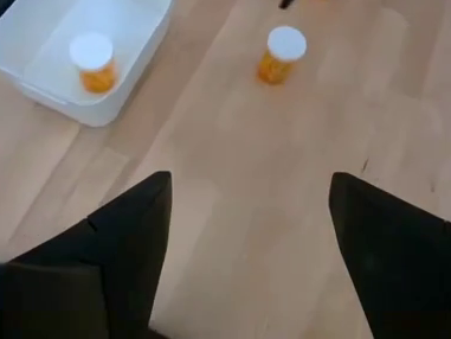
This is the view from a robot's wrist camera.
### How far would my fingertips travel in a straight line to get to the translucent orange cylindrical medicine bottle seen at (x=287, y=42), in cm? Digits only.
35.7

